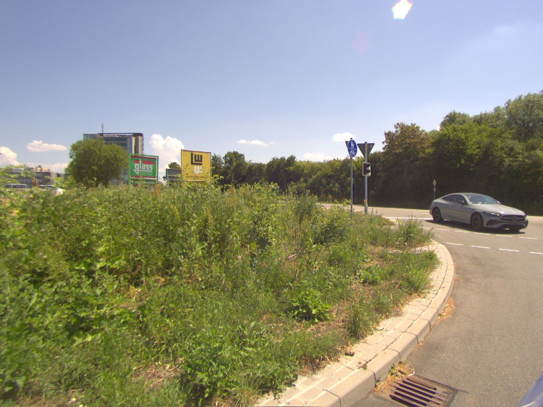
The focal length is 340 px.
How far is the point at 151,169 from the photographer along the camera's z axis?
21556 mm

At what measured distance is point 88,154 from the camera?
4242cm

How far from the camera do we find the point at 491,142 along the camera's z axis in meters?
35.3

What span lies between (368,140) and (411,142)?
27.0 metres

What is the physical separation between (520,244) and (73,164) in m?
46.9

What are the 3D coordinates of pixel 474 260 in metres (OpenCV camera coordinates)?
(4.64, 1.26, 7.49)

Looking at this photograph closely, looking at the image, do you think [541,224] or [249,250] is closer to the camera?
[249,250]

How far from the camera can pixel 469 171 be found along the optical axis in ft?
124

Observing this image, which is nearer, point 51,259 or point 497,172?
point 51,259

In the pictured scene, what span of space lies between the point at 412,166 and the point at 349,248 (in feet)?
125

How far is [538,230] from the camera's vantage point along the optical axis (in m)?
12.5

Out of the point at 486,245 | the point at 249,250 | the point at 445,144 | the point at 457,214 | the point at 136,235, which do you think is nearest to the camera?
the point at 136,235

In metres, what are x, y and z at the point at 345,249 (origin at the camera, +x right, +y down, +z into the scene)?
(1.41, 0.85, 6.38)

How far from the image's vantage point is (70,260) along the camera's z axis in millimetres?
4896

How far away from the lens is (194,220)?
5.67 m

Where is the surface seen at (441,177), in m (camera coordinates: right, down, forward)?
(20.22, -3.02, 39.08)

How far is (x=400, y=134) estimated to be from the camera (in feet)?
135

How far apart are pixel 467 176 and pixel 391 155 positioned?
933 cm

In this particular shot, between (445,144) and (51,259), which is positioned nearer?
(51,259)

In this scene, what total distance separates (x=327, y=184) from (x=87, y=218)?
50.9m

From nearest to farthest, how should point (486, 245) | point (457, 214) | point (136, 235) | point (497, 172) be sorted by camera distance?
point (136, 235), point (486, 245), point (457, 214), point (497, 172)

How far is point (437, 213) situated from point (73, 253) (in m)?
15.5

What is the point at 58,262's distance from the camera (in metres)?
4.79
